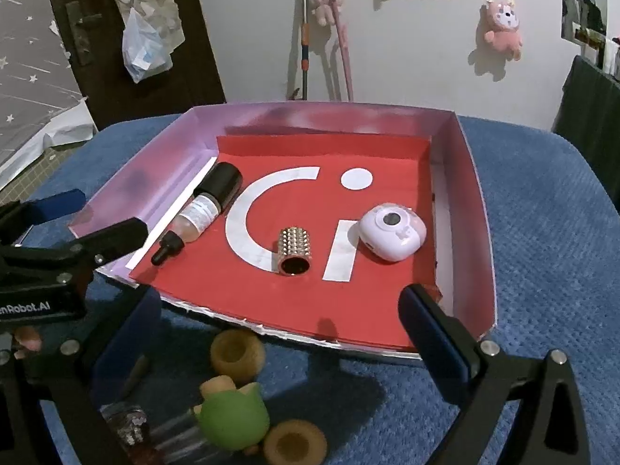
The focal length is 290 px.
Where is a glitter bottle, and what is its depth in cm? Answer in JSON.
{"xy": [137, 433], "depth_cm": 12.1}
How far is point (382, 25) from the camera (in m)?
1.008
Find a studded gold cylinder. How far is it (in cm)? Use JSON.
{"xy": [295, 252], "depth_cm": 20.5}
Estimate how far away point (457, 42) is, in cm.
90.7
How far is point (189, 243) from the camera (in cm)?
26.4
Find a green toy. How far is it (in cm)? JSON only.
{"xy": [236, 419], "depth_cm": 11.9}
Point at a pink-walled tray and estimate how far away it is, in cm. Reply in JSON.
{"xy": [466, 179], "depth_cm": 18.4}
